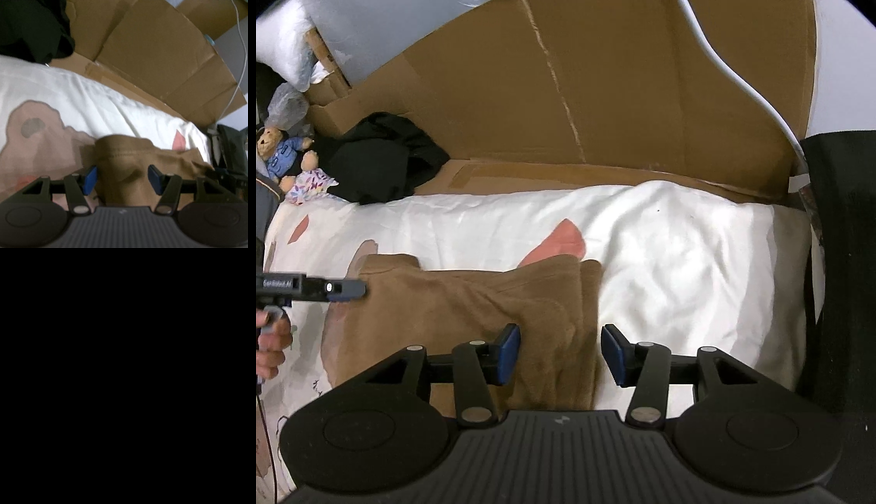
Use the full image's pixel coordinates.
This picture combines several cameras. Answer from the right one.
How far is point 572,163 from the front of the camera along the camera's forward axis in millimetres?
348

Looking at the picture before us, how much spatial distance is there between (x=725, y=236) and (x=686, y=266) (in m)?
0.041

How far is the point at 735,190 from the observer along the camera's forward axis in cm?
25.0

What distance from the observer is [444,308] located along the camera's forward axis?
21.9 centimetres

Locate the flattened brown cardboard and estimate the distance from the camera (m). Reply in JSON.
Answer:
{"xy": [605, 97], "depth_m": 0.243}

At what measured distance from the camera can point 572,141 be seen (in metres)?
0.316

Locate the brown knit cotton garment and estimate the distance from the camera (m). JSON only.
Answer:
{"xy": [473, 310], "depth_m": 0.210}

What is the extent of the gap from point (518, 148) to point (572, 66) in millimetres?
161

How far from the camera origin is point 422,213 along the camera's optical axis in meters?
0.346

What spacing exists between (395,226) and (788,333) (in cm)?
45.6

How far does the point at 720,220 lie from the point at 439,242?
0.287m

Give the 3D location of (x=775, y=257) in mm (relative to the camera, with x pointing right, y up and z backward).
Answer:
(163, 5, -178)

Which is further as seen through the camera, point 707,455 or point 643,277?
point 643,277

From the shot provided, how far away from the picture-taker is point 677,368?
0.087 metres

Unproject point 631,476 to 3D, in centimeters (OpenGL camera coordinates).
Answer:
(1.2, -3.8, -4.0)

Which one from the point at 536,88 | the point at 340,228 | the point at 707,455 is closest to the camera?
the point at 707,455

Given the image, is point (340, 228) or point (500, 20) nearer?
point (500, 20)

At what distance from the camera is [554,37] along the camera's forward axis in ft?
0.664

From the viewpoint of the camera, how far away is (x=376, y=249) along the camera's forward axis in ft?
1.118
